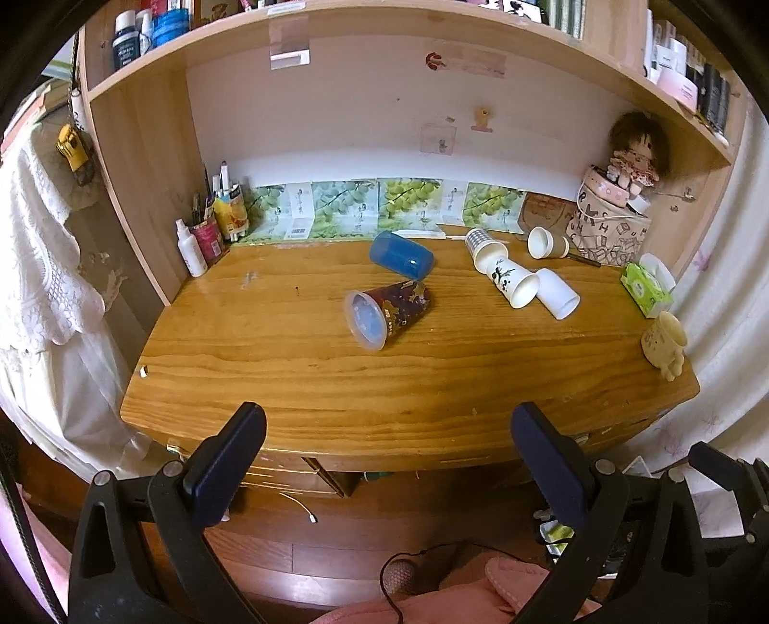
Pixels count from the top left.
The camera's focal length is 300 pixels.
Q: how big is the cup @ [378, 315] lengthwise
Report lengths in cm.
A: Approximately 12.0 cm
Q: Does the cup @ [378, 315] have a width larger than 9 cm?
A: No
Q: Could you estimate how far the cup @ [378, 315] is from the camera (cm)?
A: Approximately 38.1 cm
Q: From the camera, how far is the white bottle @ [188, 246] (cm)?
A: Approximately 48.7 cm
